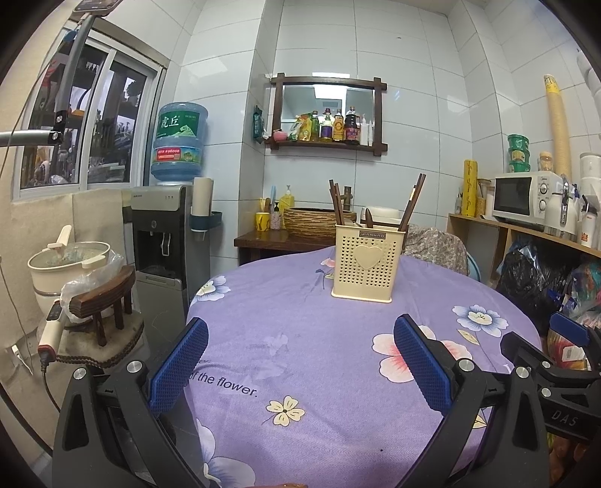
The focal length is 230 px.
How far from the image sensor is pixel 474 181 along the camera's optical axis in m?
1.072

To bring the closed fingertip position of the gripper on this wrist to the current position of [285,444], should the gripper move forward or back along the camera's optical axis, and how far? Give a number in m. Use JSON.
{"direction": "forward", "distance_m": 0.024}

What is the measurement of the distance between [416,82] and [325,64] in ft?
2.154

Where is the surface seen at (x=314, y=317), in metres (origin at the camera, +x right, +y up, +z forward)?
(0.023, -0.116, 0.396)

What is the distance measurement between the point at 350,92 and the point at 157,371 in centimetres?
166.9

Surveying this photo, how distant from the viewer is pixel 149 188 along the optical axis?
2.740ft

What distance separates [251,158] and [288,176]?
31.1cm

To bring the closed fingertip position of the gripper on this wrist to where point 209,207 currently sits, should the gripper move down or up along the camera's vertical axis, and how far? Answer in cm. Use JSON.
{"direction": "up", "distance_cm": 22.6}

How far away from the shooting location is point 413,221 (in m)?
1.391

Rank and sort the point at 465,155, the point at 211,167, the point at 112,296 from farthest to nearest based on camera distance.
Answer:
the point at 465,155
the point at 211,167
the point at 112,296

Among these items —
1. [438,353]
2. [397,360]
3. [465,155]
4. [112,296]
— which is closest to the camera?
[438,353]

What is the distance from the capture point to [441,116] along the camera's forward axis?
1.188 metres

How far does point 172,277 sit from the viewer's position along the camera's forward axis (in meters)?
0.926

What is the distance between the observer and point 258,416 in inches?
7.31

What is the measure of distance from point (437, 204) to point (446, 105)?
0.756m

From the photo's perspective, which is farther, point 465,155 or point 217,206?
point 465,155

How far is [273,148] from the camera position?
1.391 m

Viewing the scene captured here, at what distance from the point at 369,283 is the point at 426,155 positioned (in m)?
1.283

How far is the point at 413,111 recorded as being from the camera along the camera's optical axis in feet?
3.988

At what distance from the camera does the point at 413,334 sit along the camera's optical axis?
90mm

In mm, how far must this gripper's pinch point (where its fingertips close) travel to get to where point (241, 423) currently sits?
153

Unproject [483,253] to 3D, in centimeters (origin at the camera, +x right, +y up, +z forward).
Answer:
(115.6, -1.4, 113.2)

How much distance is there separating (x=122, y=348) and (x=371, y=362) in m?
0.529

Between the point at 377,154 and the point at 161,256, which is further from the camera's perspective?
the point at 377,154

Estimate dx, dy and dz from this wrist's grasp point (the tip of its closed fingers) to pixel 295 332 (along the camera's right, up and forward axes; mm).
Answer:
(-9, -91, 213)

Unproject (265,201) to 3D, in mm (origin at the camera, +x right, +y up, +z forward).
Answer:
(-224, 312, 1411)

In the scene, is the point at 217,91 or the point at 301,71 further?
the point at 301,71
